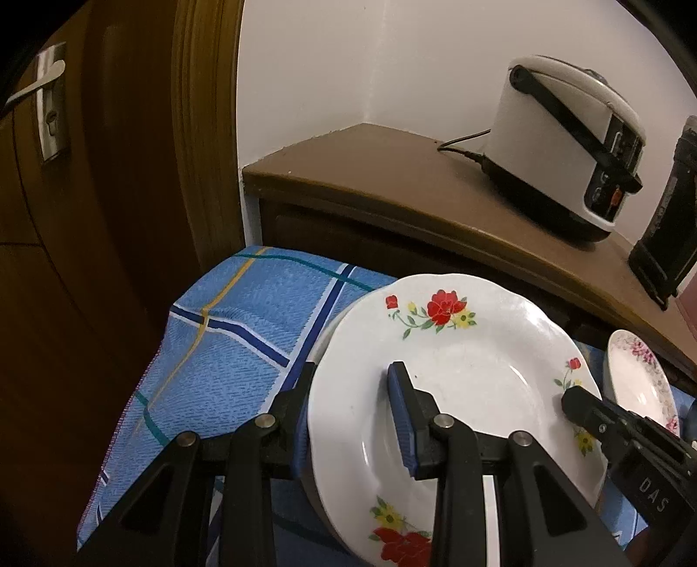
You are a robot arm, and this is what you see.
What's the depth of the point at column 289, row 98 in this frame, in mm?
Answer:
234 millimetres
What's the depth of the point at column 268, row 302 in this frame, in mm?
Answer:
170 millimetres
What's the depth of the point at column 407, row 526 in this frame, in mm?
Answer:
78 millimetres
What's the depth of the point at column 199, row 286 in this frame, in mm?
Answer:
190 millimetres
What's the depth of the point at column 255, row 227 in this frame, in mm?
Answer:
279 millimetres
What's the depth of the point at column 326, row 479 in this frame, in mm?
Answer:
78 millimetres
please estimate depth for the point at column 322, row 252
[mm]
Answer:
264 millimetres
